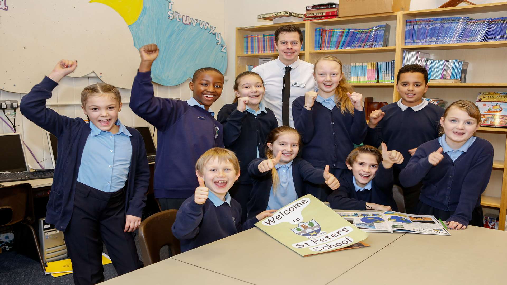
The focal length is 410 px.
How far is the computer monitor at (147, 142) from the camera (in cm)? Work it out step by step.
Edges: (141, 126), (154, 155)
Actual size ≈ 31.3 cm
Apparent size = sqrt((154 - 141)^2 + (155 - 126)^2) = 32 px
Depth = focal length * actual size / apparent size = 410 * 31.3 / 32 = 401.0 cm
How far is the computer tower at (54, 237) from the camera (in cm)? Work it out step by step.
Edges: (44, 218), (53, 261)
Actual size ≈ 34.8 cm
Apparent size = sqrt((53 - 44)^2 + (261 - 218)^2) = 44 px
Depth = focal length * actual size / apparent size = 410 * 34.8 / 44 = 324.3 cm
